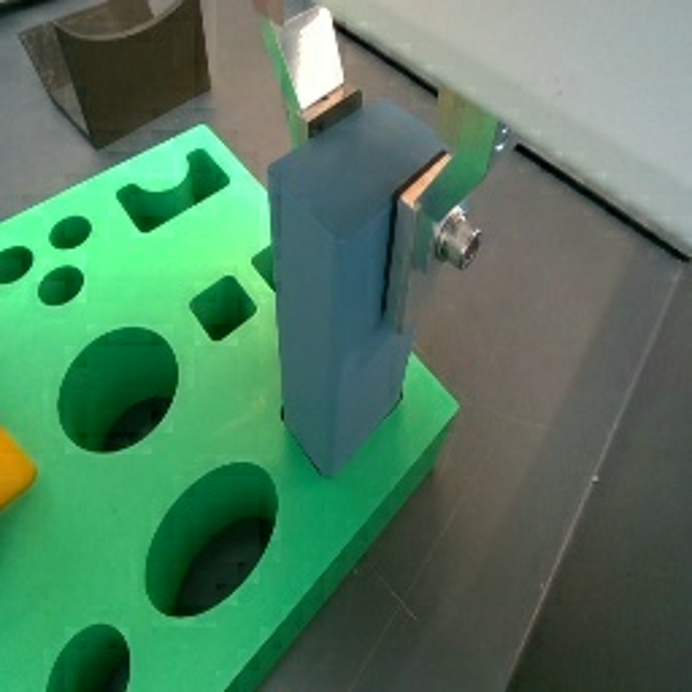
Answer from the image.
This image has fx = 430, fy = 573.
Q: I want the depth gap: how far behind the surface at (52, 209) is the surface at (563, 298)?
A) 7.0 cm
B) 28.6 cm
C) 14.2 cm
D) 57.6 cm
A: A) 7.0 cm
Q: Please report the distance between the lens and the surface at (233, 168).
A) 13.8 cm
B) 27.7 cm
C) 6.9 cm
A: B) 27.7 cm
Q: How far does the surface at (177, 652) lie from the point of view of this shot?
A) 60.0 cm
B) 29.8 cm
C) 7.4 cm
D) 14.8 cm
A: D) 14.8 cm
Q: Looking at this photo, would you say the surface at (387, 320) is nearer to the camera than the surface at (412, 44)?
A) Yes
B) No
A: B) No
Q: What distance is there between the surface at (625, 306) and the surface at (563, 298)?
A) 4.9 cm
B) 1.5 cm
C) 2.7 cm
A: A) 4.9 cm
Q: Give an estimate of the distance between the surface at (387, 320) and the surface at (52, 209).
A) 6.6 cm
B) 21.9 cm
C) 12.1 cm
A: B) 21.9 cm
